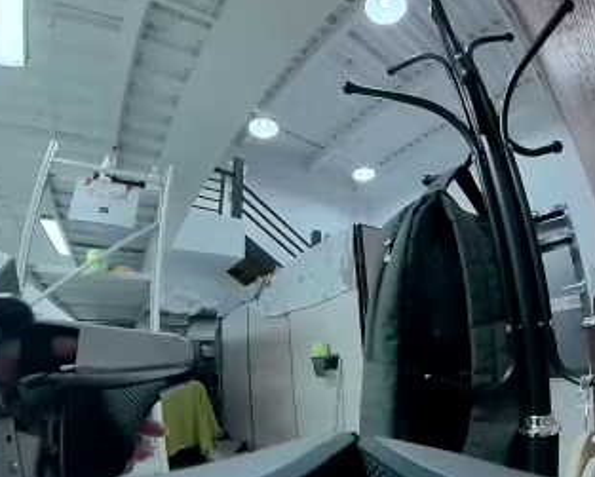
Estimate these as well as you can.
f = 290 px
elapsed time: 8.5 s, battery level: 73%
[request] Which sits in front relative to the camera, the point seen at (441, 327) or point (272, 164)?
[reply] The point seen at (441, 327)
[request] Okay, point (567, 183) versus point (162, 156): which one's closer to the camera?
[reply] Point (162, 156)
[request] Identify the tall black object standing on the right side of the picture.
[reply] It is a black coat rack with curved hooks.
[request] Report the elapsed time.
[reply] The elapsed time is 8.5 s.
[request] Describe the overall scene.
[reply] This is an indoor workspace with a high white ceiling and bright hanging lights, seen from a low angle. A metal shelf stands on the left, light partition panels run through the middle, and a dark bag hangs from a stand on the right. A raised level with dark railings is visible in the background.
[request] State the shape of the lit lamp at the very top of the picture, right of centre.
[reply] Round
